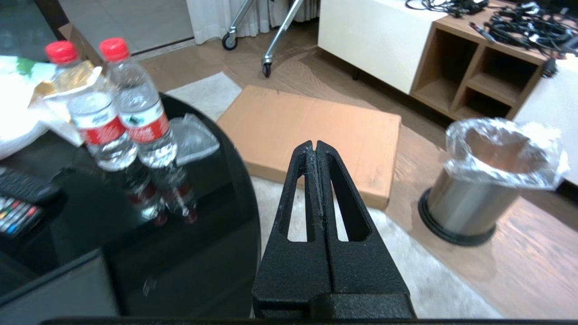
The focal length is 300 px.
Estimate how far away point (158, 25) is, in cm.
207.7
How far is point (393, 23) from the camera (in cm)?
119.8
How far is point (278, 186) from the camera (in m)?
1.056
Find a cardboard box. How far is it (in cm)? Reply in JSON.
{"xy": [272, 120], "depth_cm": 122.6}
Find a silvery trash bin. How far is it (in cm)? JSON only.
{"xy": [508, 159], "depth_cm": 81.2}
